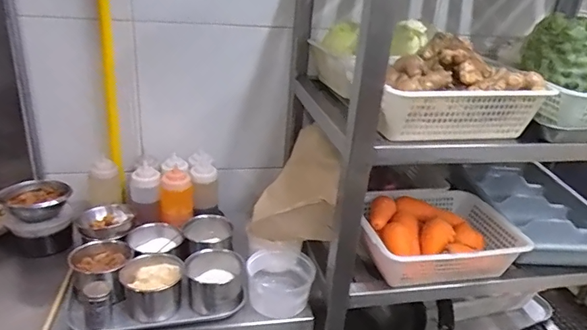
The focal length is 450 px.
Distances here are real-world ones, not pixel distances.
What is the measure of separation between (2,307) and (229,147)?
679 mm

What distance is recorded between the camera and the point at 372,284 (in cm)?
93.6

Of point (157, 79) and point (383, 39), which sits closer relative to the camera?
point (383, 39)

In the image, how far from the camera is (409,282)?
92.1cm

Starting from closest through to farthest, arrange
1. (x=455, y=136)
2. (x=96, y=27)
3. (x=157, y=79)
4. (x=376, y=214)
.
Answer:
(x=455, y=136) → (x=376, y=214) → (x=96, y=27) → (x=157, y=79)

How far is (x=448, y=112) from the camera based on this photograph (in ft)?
2.595

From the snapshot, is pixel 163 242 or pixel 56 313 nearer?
pixel 56 313

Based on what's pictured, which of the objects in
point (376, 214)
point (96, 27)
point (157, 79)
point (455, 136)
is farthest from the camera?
point (157, 79)

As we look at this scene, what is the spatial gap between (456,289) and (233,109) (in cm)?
84.9

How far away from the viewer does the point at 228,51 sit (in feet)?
4.299

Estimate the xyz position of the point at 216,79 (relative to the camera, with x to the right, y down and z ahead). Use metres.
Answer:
(-0.232, -0.256, 1.339)

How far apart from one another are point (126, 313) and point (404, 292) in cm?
57.5

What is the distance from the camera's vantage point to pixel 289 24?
115.4cm

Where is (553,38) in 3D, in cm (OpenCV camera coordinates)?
(50.0, -24.4, 87.6)

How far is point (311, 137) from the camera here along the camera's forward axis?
1.109 metres

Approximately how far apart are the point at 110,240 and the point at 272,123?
542 millimetres

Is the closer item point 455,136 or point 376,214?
point 455,136

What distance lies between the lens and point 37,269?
3.308 ft

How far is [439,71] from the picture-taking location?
34.95 inches

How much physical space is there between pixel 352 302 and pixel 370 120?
1.325 ft

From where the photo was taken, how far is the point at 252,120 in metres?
1.270

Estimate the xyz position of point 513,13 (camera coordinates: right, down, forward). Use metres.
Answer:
(0.623, -0.429, 1.287)

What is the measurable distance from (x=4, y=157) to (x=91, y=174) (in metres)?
0.327
